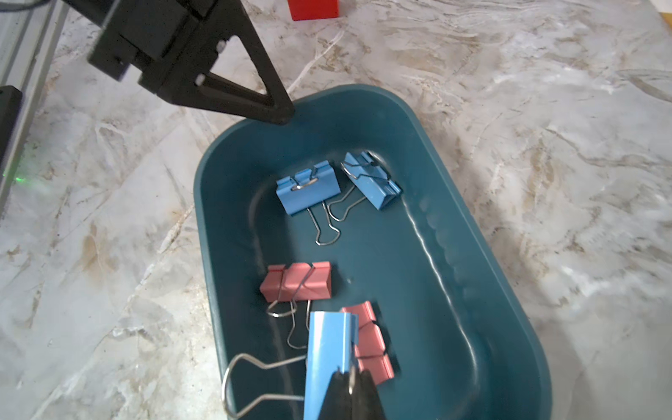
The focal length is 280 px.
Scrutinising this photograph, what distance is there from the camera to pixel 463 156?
0.262 m

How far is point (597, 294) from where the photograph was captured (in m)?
0.202

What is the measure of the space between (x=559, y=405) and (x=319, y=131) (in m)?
0.259

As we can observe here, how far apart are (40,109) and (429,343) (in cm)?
47.9

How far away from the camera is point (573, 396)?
0.590ft

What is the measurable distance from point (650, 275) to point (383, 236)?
20.6cm

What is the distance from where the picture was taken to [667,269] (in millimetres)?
202

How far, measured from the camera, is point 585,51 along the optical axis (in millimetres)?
293

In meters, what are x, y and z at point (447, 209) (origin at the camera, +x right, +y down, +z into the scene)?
(0.076, 0.000, 0.188)

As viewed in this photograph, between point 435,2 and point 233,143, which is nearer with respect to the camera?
point 233,143

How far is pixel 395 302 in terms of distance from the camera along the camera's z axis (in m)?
0.216

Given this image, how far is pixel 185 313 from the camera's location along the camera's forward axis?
23.7 cm

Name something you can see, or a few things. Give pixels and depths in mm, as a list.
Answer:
- blue clip (331, 350): 104 mm

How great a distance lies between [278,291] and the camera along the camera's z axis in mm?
216

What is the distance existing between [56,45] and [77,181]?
22.0 cm

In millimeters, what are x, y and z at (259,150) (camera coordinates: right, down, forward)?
(-63, -46, 243)

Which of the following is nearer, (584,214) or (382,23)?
(584,214)

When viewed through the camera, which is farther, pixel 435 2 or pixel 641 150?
pixel 435 2
